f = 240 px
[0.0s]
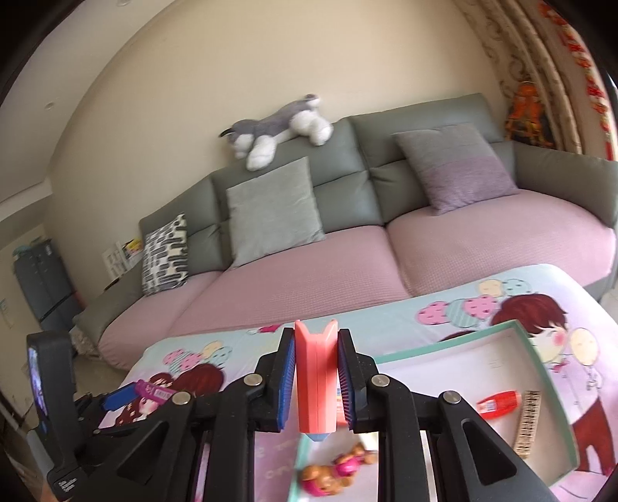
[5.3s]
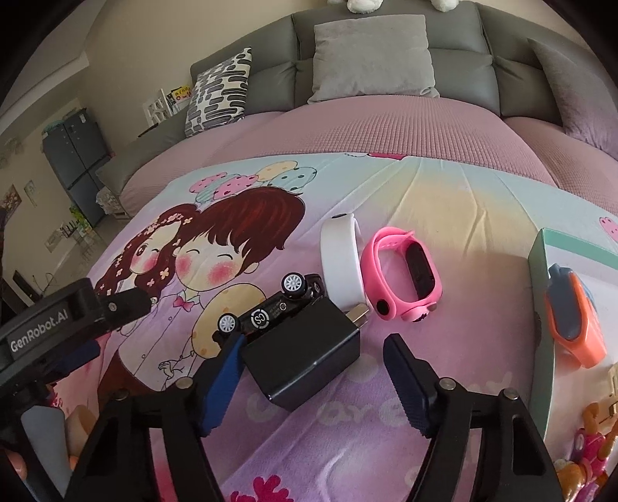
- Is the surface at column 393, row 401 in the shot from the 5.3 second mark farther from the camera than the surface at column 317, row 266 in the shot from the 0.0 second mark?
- nope
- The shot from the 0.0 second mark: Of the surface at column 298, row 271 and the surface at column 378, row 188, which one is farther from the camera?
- the surface at column 378, row 188
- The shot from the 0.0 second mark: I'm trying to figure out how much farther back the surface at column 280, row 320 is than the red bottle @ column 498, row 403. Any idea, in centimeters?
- ~35.3 centimetres
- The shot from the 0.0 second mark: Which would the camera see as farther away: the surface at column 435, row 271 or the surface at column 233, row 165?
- the surface at column 233, row 165
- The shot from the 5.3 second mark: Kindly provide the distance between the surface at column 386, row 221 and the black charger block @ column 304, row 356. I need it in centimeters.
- ~13.0 centimetres
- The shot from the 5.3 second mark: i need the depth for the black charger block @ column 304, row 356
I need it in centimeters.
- ~9.5 centimetres
